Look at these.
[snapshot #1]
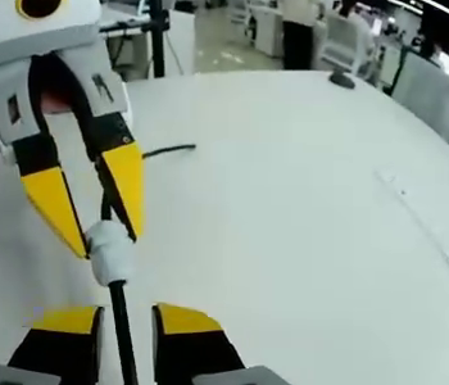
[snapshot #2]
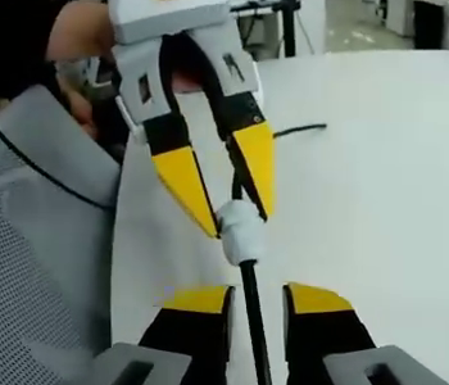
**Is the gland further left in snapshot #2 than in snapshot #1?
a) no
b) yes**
a) no

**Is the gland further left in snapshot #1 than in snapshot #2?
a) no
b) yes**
b) yes

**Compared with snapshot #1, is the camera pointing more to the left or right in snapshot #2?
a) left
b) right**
a) left

